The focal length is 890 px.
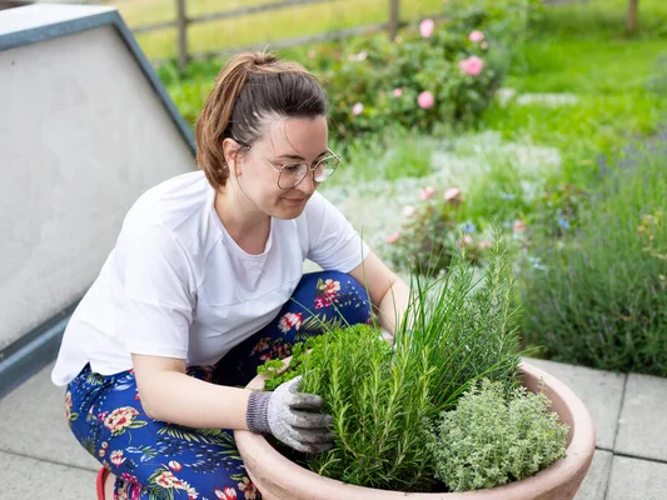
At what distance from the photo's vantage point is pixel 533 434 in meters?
1.60

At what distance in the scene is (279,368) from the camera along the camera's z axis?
76.3 inches

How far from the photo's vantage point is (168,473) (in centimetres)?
192

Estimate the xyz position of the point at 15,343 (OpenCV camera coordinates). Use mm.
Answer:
(-1076, 316, 2988)

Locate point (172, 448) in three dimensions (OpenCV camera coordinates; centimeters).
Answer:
(-36, 44, 196)

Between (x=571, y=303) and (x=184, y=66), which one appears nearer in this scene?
(x=571, y=303)

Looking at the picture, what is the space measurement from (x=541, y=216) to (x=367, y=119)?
193 centimetres

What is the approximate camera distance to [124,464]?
200 cm

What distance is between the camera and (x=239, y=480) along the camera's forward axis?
76.5 inches

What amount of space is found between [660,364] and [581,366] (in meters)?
0.26

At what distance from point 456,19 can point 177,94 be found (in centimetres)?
205

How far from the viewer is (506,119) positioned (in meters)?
5.40

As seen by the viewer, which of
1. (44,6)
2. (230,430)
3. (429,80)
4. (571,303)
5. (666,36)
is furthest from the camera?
(666,36)

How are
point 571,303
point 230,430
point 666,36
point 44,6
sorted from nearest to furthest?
point 230,430, point 571,303, point 44,6, point 666,36

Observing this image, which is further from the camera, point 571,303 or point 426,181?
point 426,181

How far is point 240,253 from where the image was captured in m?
2.14

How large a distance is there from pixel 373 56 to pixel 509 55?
3.16 feet

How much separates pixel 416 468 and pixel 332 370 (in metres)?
0.25

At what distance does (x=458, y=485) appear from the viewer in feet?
5.20

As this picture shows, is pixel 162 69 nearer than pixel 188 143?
No

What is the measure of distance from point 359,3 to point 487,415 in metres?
7.68

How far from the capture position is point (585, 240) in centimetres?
320

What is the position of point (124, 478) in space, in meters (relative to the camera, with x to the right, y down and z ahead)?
(-0.48, 0.53, 2.04)
